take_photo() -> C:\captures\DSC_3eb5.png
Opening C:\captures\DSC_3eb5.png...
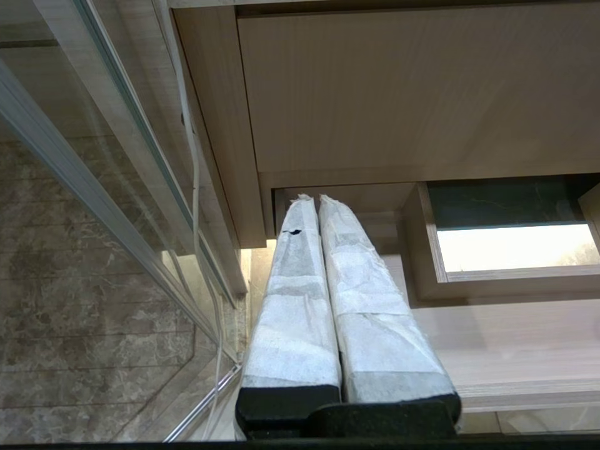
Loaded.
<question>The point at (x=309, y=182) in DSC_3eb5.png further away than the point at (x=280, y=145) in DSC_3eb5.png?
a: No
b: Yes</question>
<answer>b: Yes</answer>
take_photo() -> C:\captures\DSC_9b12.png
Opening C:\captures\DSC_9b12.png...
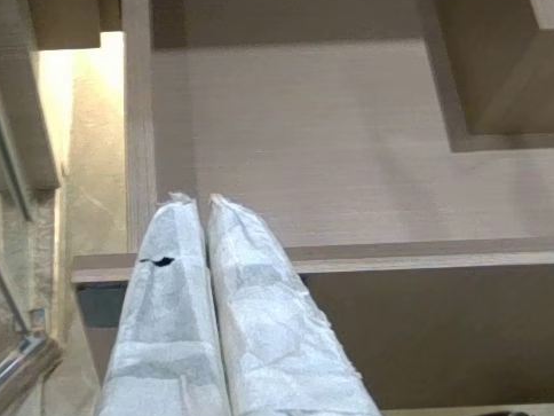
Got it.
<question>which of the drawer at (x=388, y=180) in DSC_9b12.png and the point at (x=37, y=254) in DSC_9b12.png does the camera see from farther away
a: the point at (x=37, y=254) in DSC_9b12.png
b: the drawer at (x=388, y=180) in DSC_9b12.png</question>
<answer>a: the point at (x=37, y=254) in DSC_9b12.png</answer>
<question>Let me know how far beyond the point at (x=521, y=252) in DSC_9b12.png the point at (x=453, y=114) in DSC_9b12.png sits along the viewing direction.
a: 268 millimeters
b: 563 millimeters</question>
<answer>a: 268 millimeters</answer>
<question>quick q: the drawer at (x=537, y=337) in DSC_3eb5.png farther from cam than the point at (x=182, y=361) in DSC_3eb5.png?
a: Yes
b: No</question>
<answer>b: No</answer>
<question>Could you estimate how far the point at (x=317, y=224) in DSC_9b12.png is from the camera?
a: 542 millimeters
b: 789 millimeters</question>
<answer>a: 542 millimeters</answer>
